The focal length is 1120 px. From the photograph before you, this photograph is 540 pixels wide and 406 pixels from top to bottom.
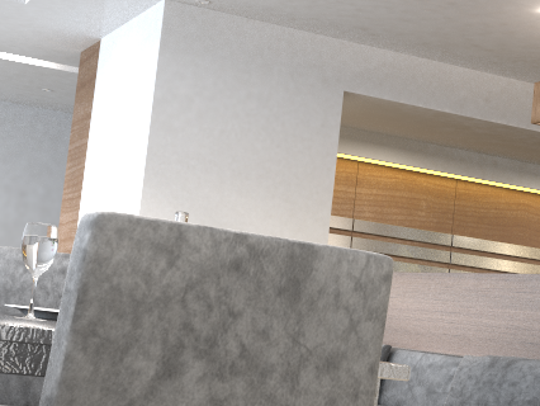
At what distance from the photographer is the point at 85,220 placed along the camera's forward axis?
110 centimetres

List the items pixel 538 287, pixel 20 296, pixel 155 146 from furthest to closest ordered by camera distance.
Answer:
pixel 155 146 → pixel 538 287 → pixel 20 296

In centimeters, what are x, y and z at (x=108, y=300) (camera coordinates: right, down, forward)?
(-16, 10, 110)

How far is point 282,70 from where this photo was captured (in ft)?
22.8

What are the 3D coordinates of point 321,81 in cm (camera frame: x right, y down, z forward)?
(32, -76, 705)

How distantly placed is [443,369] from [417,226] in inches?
151

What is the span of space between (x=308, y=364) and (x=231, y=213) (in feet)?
18.1

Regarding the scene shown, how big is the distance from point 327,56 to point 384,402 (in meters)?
2.55

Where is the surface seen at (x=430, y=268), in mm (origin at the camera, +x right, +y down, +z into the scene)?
(1254, 513, 8842)

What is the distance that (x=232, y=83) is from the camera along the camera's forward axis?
6.79 meters

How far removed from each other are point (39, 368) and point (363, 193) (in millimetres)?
7418

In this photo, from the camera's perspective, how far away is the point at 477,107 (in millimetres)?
7556

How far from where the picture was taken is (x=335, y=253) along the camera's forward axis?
1228 mm

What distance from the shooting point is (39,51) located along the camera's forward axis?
838cm

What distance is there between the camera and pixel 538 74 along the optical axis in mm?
7502

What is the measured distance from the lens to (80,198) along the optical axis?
771cm

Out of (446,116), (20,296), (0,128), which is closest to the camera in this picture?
(20,296)

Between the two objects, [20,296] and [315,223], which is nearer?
[20,296]

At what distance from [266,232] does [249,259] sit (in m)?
5.66

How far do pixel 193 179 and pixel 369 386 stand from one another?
17.8 ft

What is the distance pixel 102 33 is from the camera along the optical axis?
763 cm

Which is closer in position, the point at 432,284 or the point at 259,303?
the point at 259,303

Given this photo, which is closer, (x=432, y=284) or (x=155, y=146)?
(x=432, y=284)
